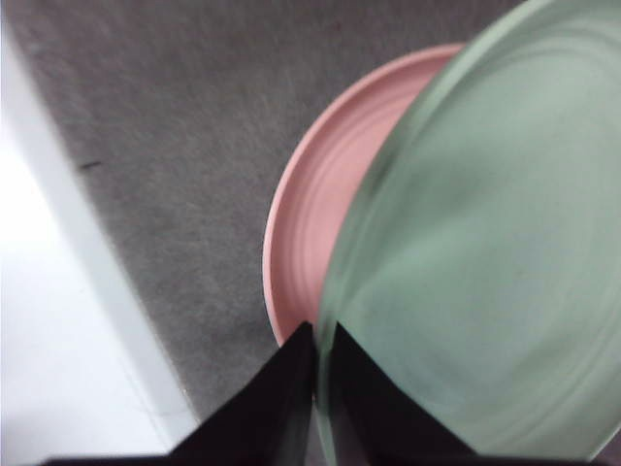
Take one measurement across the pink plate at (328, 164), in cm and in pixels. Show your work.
Real span ≈ 12.8 cm
Edges: (266, 309), (398, 58)
Span in the image = √((398 − 266)² + (309 − 58)²) = 284 px
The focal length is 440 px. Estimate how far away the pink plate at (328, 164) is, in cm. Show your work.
Depth = focal length × real span ÷ span in the image = 440 × 12.8 ÷ 284 = 19.8 cm
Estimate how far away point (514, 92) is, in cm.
13.0
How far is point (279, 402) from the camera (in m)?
0.081
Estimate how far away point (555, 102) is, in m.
0.139
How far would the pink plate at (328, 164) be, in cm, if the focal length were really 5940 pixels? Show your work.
Depth = focal length × real span ÷ span in the image = 5940 × 12.8 ÷ 284 = 267.7 cm
